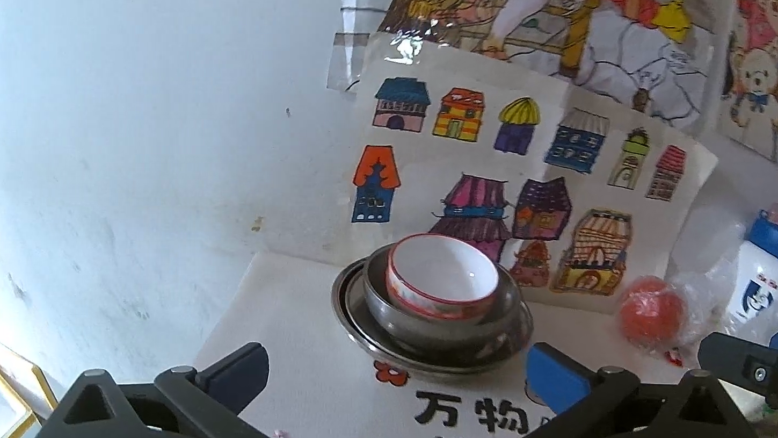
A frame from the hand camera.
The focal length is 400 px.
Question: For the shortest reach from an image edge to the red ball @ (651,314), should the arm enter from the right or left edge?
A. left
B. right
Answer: B

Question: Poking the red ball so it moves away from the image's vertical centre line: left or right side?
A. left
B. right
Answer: A

